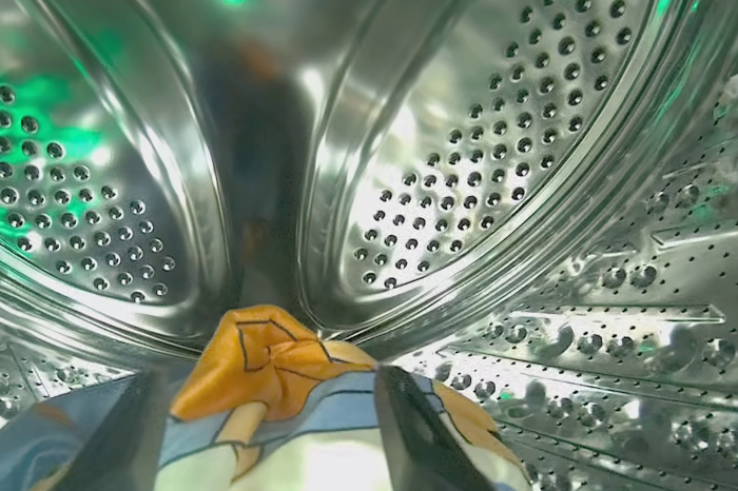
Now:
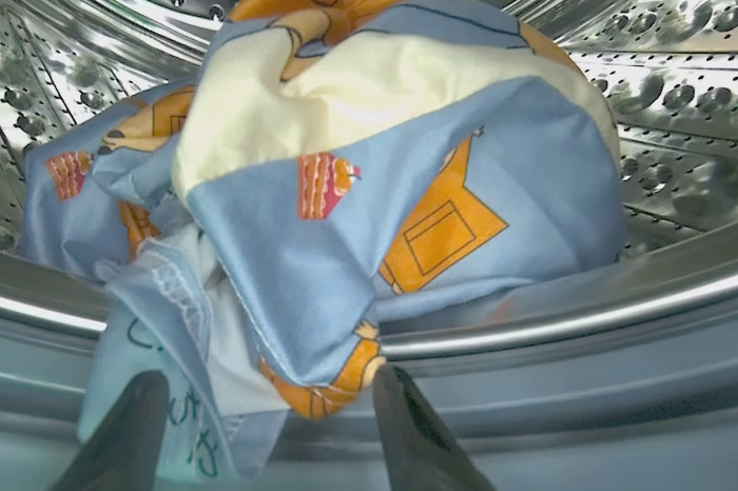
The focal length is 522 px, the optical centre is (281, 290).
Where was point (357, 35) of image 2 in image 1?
[300, 437]
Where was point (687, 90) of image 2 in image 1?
[566, 402]
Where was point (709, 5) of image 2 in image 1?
[569, 328]
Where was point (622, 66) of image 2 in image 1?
[505, 371]
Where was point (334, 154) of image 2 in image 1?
out of view
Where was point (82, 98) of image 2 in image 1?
out of view
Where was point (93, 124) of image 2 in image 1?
out of view
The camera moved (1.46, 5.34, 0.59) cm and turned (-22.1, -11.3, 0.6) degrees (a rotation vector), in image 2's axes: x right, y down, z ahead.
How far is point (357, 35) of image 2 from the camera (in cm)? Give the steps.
Match in image 1: (300, 437)
Lens distortion: small
Corrected for the turn = (300, 437) rotated by (22.1, 11.3, -0.6) degrees = (405, 231)
Parallax in y = 231 - 35 = 196 px
Pixels from centre = 231 - 290 = -59 px
Depth = (focal length * move down - pixels from centre * move ahead) / parallax = (522 * 5.34 - (-59) * 0.59) / 196 = (2787.48 - (-34.81)) / 196 = 2822.29 / 196 = 14.4 cm
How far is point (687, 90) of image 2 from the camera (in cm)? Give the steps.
Match in image 1: (566, 402)
Lens distortion: too large to triangulate
Estimated depth ≈ 25.1 cm
